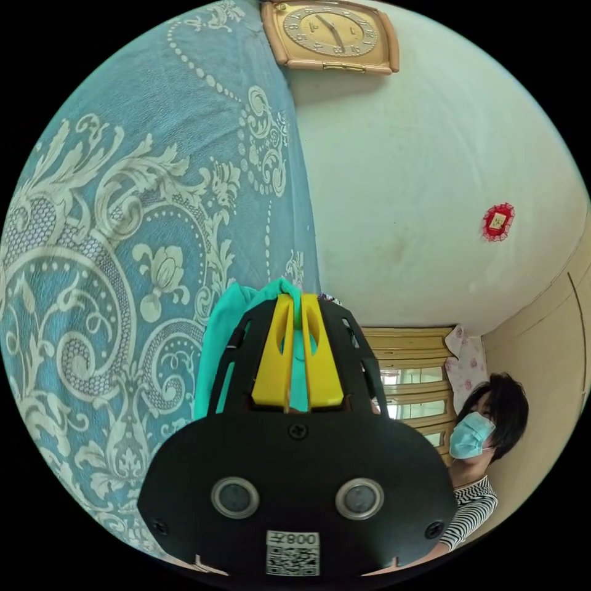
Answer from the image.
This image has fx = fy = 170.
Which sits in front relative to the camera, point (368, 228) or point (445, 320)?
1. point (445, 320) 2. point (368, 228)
2

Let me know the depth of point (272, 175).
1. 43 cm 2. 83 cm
1

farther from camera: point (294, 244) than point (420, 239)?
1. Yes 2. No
2

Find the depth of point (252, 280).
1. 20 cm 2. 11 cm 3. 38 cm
3

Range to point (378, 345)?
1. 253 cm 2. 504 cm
1

